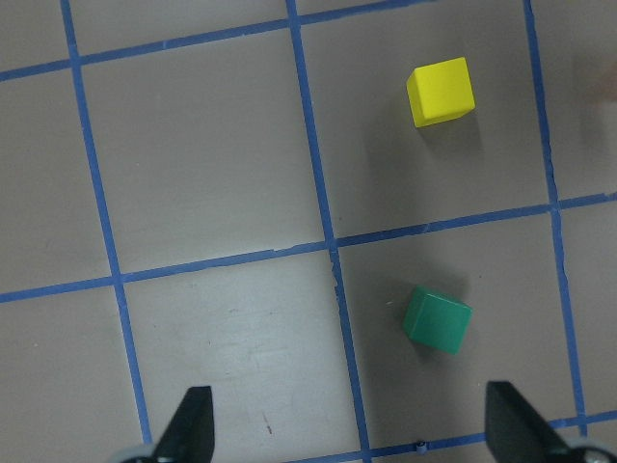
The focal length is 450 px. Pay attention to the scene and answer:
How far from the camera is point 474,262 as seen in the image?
1.567 ft

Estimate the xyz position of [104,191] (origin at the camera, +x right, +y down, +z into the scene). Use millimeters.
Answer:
(-222, -45, 481)

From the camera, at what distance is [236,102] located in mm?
472

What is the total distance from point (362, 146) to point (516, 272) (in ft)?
0.698

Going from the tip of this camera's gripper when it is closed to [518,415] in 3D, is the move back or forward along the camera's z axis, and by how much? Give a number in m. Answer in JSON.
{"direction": "back", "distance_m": 0.038}

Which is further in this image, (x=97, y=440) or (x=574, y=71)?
(x=97, y=440)

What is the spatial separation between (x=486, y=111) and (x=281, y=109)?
0.706ft

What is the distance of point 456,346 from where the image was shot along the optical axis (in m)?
0.434

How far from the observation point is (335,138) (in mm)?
472

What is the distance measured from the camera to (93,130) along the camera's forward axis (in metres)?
0.477

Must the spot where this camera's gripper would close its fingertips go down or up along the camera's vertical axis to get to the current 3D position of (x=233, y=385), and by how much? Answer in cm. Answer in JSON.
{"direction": "down", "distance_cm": 10.9}

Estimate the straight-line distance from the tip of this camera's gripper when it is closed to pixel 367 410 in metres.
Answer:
0.360

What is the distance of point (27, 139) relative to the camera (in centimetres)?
47.9

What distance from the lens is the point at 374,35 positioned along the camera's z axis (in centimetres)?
46.5

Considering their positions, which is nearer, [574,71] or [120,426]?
[574,71]

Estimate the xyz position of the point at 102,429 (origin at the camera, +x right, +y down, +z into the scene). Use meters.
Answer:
(-0.232, 0.218, 0.496)

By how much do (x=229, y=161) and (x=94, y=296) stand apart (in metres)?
0.209

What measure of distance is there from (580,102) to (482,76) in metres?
0.107

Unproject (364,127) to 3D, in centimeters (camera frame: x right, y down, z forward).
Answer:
(5.7, -11.1, 47.1)

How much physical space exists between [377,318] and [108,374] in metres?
0.302

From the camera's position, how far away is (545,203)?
1.551 ft

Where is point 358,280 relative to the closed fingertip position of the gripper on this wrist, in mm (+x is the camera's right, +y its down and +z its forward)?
(38, -7, 321)

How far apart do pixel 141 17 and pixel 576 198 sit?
0.496m

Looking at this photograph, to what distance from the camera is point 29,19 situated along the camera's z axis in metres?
0.471
